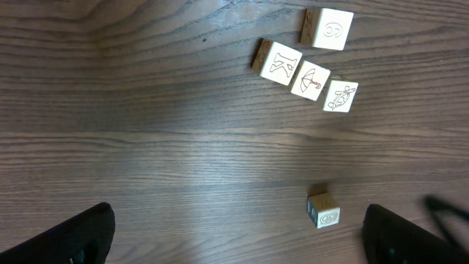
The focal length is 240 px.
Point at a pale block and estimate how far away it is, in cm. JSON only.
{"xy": [275, 63], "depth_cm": 20.0}
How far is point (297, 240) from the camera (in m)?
0.357
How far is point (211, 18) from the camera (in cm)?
20.3
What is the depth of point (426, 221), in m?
0.403
